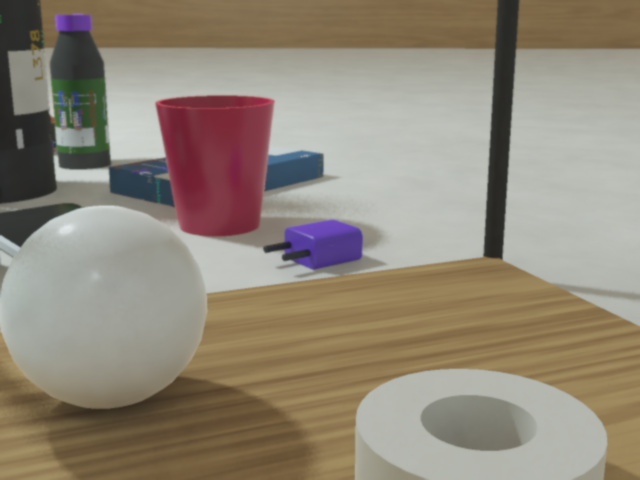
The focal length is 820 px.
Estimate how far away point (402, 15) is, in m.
2.69
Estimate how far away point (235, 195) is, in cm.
51.9
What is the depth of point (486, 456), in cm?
21.1
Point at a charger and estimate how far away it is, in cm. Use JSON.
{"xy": [320, 244], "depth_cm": 45.5}
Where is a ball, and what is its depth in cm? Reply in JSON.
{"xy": [103, 307], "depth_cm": 24.2}
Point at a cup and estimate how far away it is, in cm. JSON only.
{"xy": [216, 160], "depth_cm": 50.6}
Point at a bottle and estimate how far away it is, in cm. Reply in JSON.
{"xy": [79, 96], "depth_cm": 72.0}
